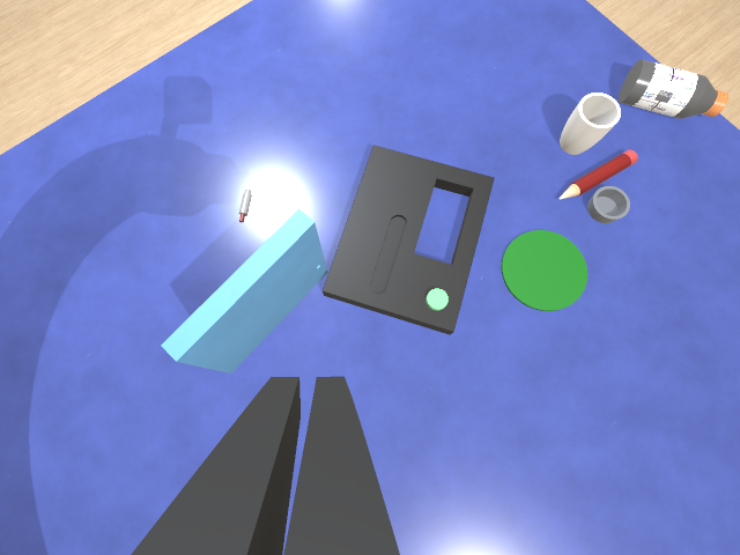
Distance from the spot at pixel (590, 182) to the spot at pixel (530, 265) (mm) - 131mm
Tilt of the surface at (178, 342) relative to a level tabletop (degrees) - 0°
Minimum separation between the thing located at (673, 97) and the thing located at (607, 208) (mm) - 124mm
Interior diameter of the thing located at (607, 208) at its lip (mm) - 36mm
